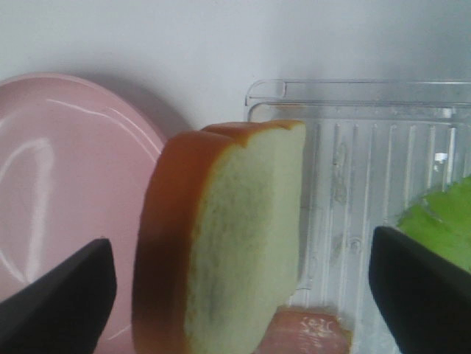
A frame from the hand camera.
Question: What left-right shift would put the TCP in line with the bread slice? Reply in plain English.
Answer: Probably 0.6cm left.

